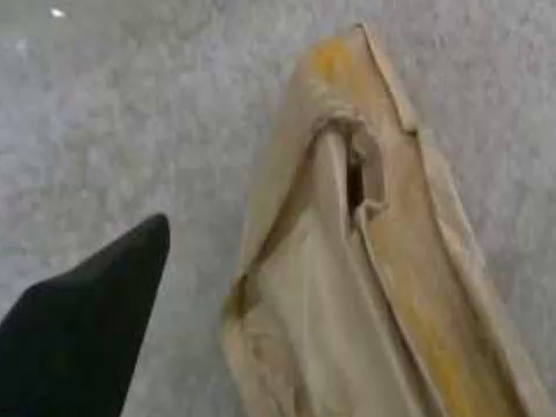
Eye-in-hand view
How far are the spot at (433, 230) and the spot at (502, 36) from each other?
A. 0.079 metres
B. 0.036 metres
A.
Order the spot at (541, 332) and the spot at (502, 36) by distance to the camera: which is closest?
A. the spot at (502, 36)
B. the spot at (541, 332)
B.
What is the Euclidean distance between the spot at (540, 207) and the spot at (541, 332) in metres?
0.031 metres
The spot at (46, 357) is less than 0.05 metres from camera, true?
A. No
B. Yes
A.
What depth does the camera see the spot at (415, 162) at?
A. 0.159 metres
B. 0.344 metres
A.
Camera distance of the spot at (540, 207)?
A. 0.174 metres
B. 0.112 metres
C. 0.072 metres
D. 0.270 metres
A.
Depth of the spot at (433, 230) from the viewer?
A. 0.150 metres
B. 0.283 metres
A.
Report the depth value at the spot at (140, 213).
A. 0.184 metres
B. 0.109 metres
C. 0.310 metres
D. 0.065 metres
A.
